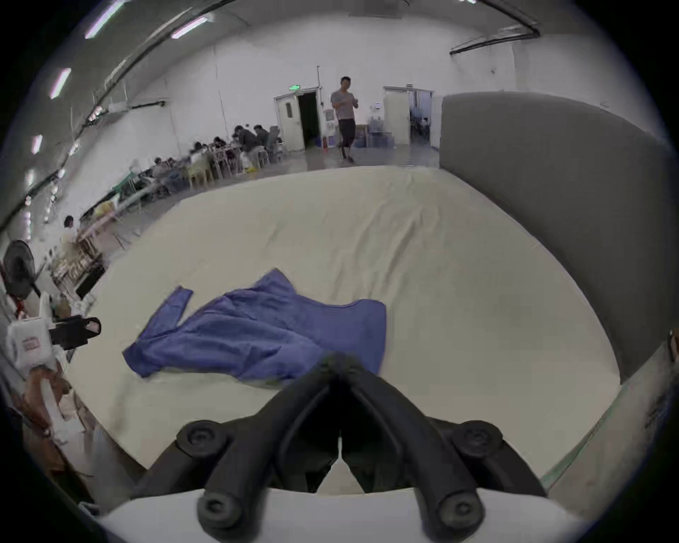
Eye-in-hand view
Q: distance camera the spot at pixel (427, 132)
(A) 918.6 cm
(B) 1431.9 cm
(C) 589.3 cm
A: C
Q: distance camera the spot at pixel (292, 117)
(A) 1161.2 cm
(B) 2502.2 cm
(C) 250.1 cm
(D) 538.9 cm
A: D
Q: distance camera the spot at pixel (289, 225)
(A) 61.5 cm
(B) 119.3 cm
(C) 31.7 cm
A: A
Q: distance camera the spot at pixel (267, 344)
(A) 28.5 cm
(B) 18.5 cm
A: A
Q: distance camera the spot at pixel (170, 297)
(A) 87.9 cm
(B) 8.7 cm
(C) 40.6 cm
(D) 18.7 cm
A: C
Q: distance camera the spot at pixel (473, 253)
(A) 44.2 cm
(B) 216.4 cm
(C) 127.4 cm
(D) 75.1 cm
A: A
